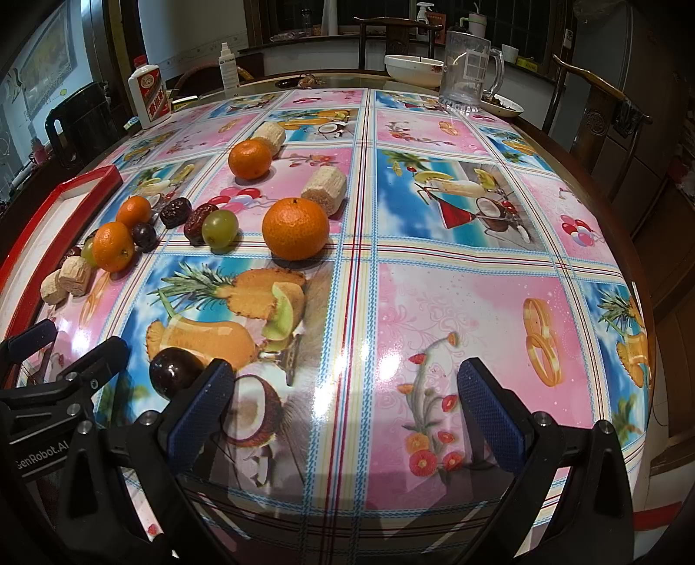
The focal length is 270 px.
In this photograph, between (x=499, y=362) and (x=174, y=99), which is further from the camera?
(x=174, y=99)

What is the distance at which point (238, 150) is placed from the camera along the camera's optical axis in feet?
0.602

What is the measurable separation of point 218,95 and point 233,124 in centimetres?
33.7

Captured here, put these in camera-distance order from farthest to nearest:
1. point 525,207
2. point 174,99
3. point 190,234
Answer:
point 174,99 > point 525,207 > point 190,234

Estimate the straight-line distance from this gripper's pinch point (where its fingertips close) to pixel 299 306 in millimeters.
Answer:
35

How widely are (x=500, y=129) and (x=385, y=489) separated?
1.476ft

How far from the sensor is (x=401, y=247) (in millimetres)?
154

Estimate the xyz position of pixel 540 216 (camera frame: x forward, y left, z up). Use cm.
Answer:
(17.8, -16.7, 6.0)

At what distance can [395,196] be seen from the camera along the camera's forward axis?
0.185 metres

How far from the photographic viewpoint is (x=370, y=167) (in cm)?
20.9

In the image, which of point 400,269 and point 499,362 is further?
point 400,269

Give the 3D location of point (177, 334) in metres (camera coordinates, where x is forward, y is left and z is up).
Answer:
(0.122, 0.090, -0.026)

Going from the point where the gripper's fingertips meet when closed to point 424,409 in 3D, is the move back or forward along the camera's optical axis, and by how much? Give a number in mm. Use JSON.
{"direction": "back", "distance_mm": 28}

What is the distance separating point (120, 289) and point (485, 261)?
9.68 inches

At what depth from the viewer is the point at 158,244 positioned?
0.164 metres

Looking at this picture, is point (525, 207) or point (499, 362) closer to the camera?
point (499, 362)

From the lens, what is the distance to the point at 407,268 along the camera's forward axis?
0.145 metres

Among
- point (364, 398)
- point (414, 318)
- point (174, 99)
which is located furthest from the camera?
point (174, 99)

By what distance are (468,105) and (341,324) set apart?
0.467 meters

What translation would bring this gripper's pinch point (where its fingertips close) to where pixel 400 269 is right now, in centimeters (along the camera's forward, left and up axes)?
(1.5, -2.9, 4.6)

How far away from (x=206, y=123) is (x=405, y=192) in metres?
0.363

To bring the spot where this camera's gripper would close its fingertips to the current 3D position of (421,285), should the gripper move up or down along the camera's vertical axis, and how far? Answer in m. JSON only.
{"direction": "up", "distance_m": 0.037}

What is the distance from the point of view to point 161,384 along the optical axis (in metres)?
0.089

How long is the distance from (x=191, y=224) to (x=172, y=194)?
9.1 cm

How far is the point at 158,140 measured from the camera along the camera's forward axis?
0.317 meters

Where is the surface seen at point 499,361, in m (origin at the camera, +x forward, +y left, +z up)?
(0.112, -0.076, -0.037)

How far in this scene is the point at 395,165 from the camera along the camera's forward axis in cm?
21.3
